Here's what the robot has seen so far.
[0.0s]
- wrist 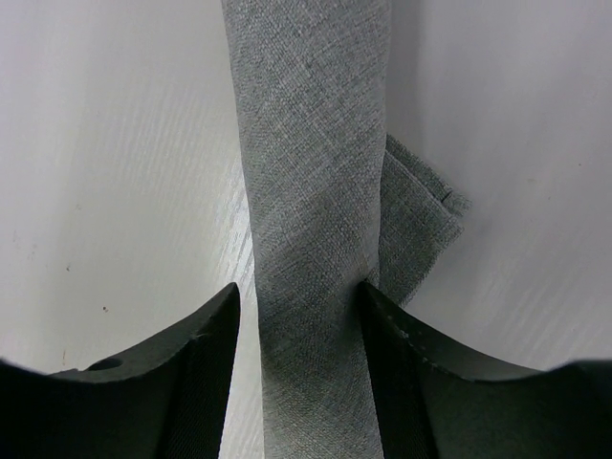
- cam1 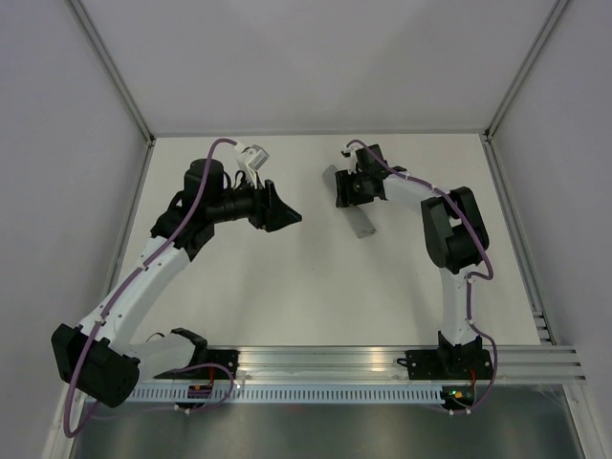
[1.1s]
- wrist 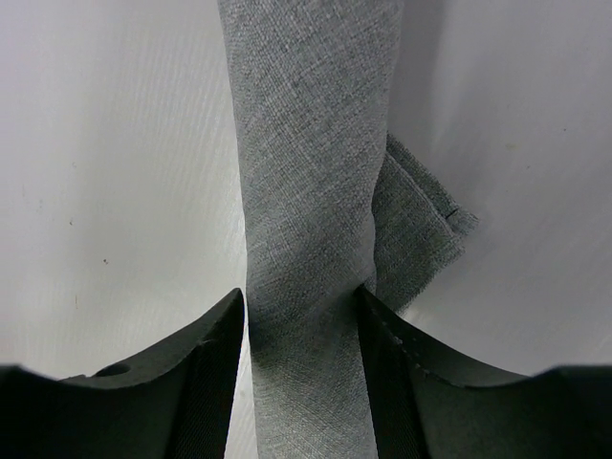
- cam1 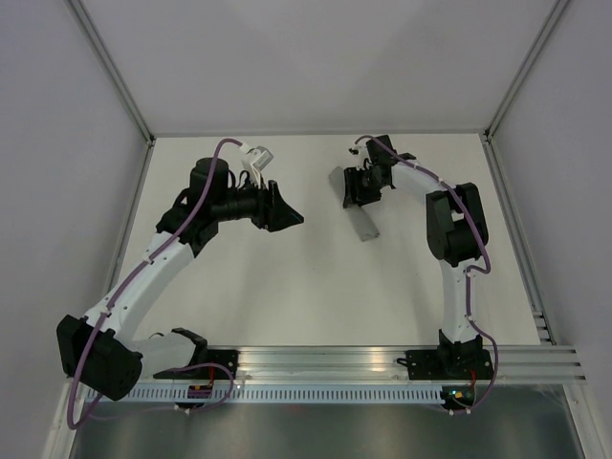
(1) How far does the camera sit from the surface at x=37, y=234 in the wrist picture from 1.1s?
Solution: approx. 22.8 cm
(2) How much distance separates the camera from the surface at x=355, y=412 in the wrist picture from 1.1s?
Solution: approx. 13.9 cm
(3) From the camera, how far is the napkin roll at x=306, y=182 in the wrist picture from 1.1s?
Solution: approx. 11.4 cm
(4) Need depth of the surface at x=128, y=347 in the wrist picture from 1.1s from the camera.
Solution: approx. 23.5 cm
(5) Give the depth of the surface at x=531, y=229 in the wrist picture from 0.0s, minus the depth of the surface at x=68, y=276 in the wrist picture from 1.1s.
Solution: -10.1 cm
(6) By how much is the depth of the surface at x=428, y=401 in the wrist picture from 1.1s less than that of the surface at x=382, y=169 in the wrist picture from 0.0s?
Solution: 7.2 cm
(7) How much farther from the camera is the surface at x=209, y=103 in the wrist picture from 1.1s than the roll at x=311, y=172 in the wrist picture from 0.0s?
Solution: 3.5 cm
